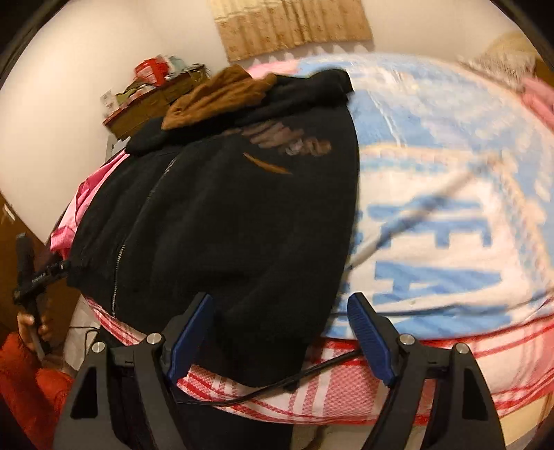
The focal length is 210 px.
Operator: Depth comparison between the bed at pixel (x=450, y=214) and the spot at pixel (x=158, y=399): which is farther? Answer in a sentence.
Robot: Of the bed at pixel (x=450, y=214) and the spot at pixel (x=158, y=399), the camera is farther from the bed at pixel (x=450, y=214).
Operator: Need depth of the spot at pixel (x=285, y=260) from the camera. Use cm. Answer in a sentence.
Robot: The spot at pixel (x=285, y=260) sits 12.9 cm from the camera.
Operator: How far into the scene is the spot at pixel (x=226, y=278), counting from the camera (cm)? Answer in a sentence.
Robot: The depth of the spot at pixel (x=226, y=278) is 13.7 cm.
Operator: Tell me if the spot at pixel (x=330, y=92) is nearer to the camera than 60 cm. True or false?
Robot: true
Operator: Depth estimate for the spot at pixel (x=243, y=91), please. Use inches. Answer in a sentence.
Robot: The camera sees the spot at pixel (x=243, y=91) at a depth of 11.5 in.
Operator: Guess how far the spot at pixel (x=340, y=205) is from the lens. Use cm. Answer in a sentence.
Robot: The camera sees the spot at pixel (x=340, y=205) at a depth of 14.3 cm.
